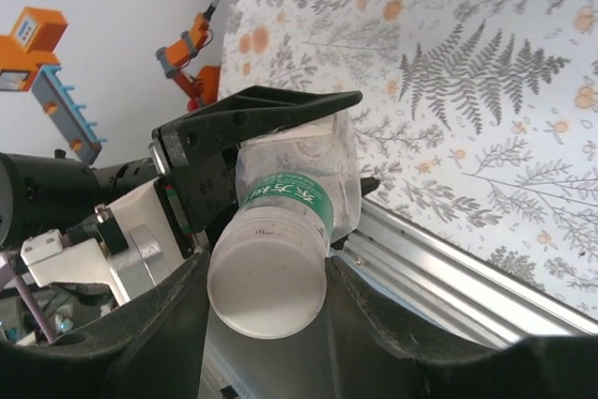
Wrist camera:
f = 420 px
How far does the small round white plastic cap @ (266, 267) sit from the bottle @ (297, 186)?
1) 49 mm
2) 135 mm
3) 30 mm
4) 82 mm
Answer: 1
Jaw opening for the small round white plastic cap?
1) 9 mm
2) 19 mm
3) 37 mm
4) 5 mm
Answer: 3
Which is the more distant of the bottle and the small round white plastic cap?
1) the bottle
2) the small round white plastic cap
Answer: 1
